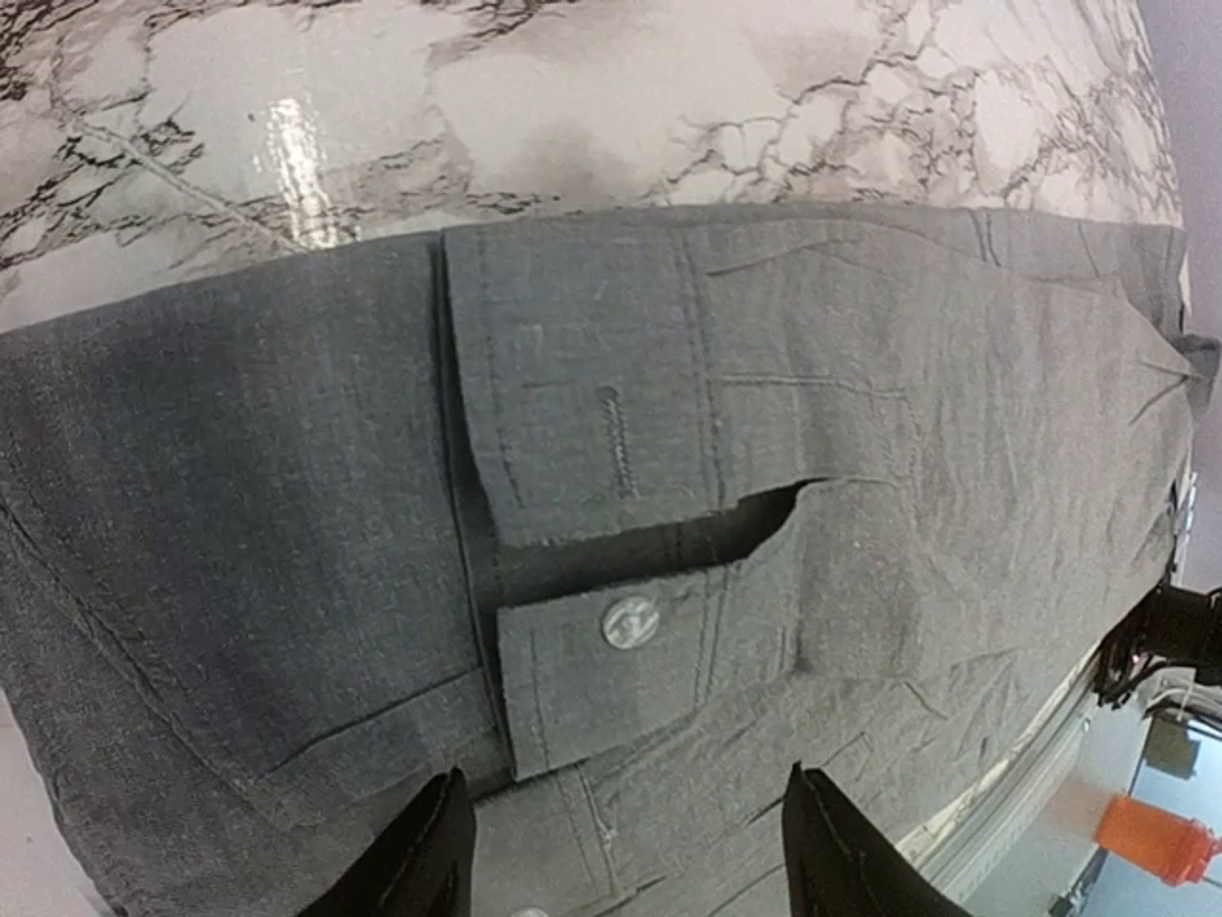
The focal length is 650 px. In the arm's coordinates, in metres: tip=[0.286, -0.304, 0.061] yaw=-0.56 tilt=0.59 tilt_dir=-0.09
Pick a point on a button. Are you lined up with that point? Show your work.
Button: at (631, 625)
Going straight down, the gripper lands at: (529, 698)
Gap right in the picture ≈ 0.024 m
Gap up in the picture ≈ 0.013 m
Picture right, in the arm's axes = (cos(yaw), sin(yaw)) = (cos(-0.56), sin(-0.56)) = (0.847, -0.531)
Picture up, in the arm's axes = (-sin(yaw), cos(yaw)) = (0.531, 0.847)
Move = gap right × picture right + gap up × picture up = 0.024 × (0.847, -0.531) + 0.013 × (0.531, 0.847) = (0.027, -0.002) m
Goal = tip + move = (0.286, -0.304) + (0.027, -0.002) = (0.313, -0.306) m
Length of the move = √(0.027² + (-0.002)²) = 0.027 m
Lined up (within 0.02 m)? 0.027 ≥ 0.02, so no
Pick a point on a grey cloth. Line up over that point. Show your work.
Grey cloth: at (875, 440)
Going straight down, the gripper lands at: (529, 698)
Gap right in the picture ≈ 0.101 m
Gap up in the picture ≈ 0.046 m
Picture right, in the arm's axes = (cos(yaw), sin(yaw)) = (cos(-0.56), sin(-0.56)) = (0.847, -0.531)
Picture up, in the arm's axes = (-sin(yaw), cos(yaw)) = (0.531, 0.847)
Move = gap right × picture right + gap up × picture up = 0.101 × (0.847, -0.531) + 0.046 × (0.531, 0.847) = (0.110, -0.015) m
Goal = tip + move = (0.286, -0.304) + (0.110, -0.015) = (0.396, -0.319) m
Length of the move = √(0.110² + (-0.015)²) = 0.111 m
Already lined up (within 0.02 m)? 0.111 ≥ 0.02, so no
